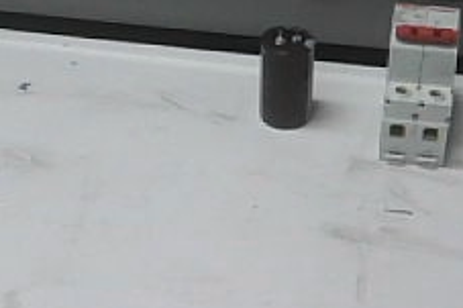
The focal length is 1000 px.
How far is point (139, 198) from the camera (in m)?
0.512
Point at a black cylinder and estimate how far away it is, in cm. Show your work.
Pixel: (284, 47)
Endpoints: (287, 27), (287, 127)
Size in the image = 127 - 27 = 100 px
Real size ≈ 5.6 cm
Distance from the camera = focal length · real size / size in the image = 1000 · 5.6 / 100 = 56.0 cm
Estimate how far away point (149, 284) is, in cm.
46.5
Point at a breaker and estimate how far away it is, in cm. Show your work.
Pixel: (425, 31)
Endpoints: (412, 162), (427, 6)
Size in the image = √((427 - 412)² + (162 - 6)²) = 157 px
Real size ≈ 8.3 cm
Distance from the camera = focal length · real size / size in the image = 1000 · 8.3 / 157 = 52.9 cm
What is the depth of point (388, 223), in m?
0.502
